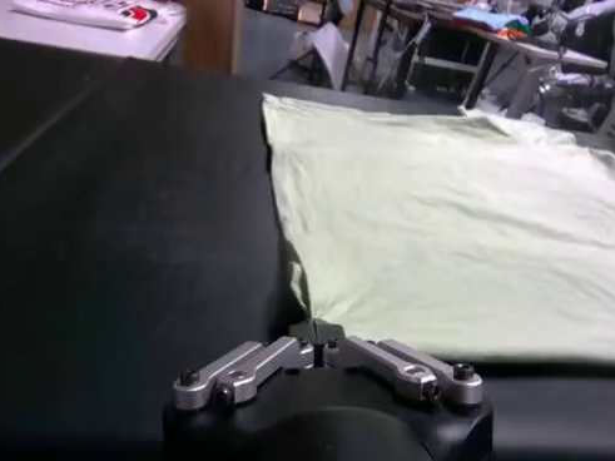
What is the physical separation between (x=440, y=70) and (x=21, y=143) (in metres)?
4.123

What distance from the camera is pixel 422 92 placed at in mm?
3854

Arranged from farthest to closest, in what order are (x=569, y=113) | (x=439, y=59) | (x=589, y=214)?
1. (x=439, y=59)
2. (x=569, y=113)
3. (x=589, y=214)

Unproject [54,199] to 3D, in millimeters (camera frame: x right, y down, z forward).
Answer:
(-195, -24, 310)

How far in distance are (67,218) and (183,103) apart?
10.42 inches

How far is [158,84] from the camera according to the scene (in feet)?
1.791

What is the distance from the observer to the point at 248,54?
3.877 m

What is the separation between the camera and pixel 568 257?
377 mm

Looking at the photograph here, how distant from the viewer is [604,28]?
2353 mm

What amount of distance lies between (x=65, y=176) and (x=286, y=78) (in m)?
3.314

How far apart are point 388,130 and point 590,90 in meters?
1.485

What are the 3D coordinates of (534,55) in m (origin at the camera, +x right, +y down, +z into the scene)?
(0.851, -0.655, 1.556)

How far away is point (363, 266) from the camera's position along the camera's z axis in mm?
309

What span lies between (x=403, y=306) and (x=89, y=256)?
215mm

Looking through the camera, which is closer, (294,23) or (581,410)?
(581,410)

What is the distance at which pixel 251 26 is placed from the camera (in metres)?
4.857

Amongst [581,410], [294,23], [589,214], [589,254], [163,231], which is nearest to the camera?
[581,410]

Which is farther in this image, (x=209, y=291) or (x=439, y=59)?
(x=439, y=59)

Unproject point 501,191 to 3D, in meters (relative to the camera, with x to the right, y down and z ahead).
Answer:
(0.220, -0.045, 0.471)

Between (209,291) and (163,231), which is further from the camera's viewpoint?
(163,231)

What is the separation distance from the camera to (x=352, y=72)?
337.9 centimetres

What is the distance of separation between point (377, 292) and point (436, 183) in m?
0.208

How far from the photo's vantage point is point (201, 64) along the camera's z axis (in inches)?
44.56
